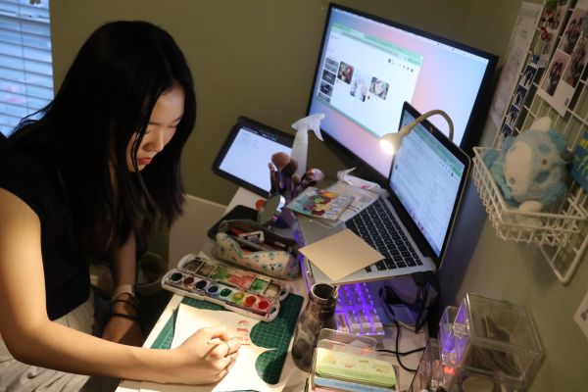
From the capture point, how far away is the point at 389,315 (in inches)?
40.3

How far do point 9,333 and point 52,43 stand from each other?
1.38m

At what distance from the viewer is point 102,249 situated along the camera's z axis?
1031 millimetres

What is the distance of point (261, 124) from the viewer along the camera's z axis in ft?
5.07

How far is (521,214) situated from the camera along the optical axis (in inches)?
21.9

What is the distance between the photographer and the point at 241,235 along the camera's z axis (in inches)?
45.0

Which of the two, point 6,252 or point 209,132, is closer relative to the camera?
point 6,252

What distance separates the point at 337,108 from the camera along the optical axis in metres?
1.44

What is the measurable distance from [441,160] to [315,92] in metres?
0.75

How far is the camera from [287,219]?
1.26 meters

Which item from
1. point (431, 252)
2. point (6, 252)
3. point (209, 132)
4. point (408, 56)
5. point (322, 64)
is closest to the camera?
point (6, 252)

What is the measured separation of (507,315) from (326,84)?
1.01 m

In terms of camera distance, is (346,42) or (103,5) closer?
(346,42)

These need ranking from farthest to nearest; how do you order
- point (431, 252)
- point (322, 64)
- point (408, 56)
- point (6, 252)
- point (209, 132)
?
point (209, 132) → point (322, 64) → point (408, 56) → point (431, 252) → point (6, 252)

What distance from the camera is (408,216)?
1.09 meters

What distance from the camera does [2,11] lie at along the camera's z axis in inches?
75.0

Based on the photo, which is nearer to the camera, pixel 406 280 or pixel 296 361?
pixel 296 361

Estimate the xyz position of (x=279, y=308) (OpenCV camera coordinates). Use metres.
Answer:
(-0.03, 0.26, 0.98)

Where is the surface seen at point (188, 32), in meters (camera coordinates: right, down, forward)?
(-0.40, -0.62, 1.61)

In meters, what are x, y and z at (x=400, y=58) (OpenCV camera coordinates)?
(0.30, -0.39, 1.19)

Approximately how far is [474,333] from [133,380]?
614 mm

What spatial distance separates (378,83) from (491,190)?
0.68m

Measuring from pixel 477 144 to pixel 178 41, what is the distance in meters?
1.17
